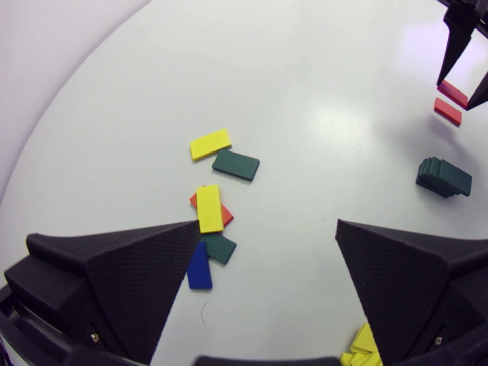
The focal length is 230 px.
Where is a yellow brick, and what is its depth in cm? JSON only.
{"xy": [216, 141], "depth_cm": 22.8}
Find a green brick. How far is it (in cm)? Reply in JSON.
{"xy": [232, 163], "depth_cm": 21.7}
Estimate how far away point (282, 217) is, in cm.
19.6
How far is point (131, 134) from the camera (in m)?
0.256
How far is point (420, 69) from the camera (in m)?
0.252
